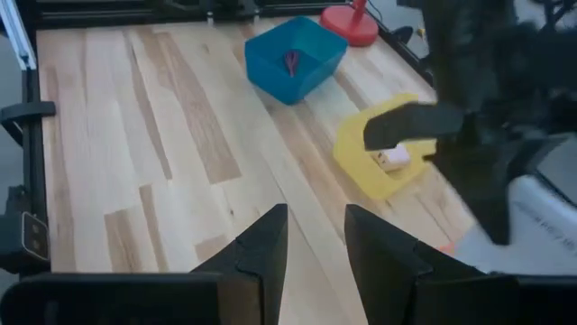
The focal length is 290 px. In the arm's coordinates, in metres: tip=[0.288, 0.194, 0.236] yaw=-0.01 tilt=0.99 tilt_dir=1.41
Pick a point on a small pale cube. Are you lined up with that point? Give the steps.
Small pale cube: at (391, 158)
Spot straight below the gripper: (249, 315)
Error right in the image ≈ 0.204 m
Error up in the image ≈ 0.224 m
Image right, in the arm's axes = (cos(yaw), sin(yaw)) = (cos(-0.01), sin(-0.01)) = (1.000, -0.010)
Image up, in the arm's axes = (-sin(yaw), cos(yaw)) = (0.010, 1.000)
Move = error right × image right + error up × image up = 0.204 × (1.000, -0.010) + 0.224 × (0.010, 1.000) = (0.206, 0.222) m
Goal = tip + move = (0.288, 0.194) + (0.206, 0.222) = (0.494, 0.416) m
Distance to move = √(0.206² + 0.222²) = 0.303 m
Lined up (within 0.02 m)? 0.303 ≥ 0.02, so no
